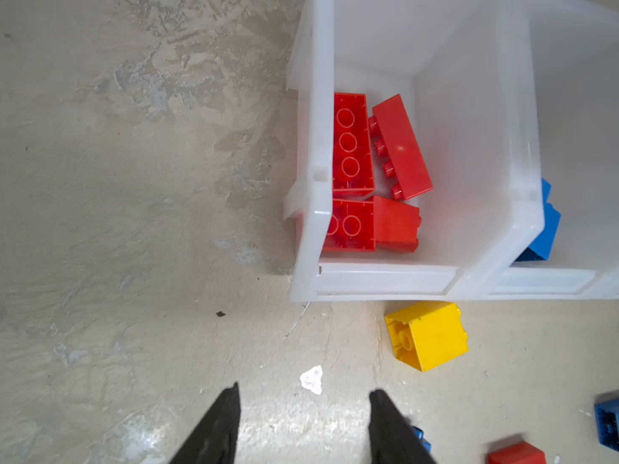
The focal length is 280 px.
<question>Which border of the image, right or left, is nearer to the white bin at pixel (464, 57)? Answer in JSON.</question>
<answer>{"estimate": "right"}</answer>
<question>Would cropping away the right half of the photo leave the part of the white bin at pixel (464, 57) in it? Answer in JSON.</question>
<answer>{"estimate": "no"}</answer>
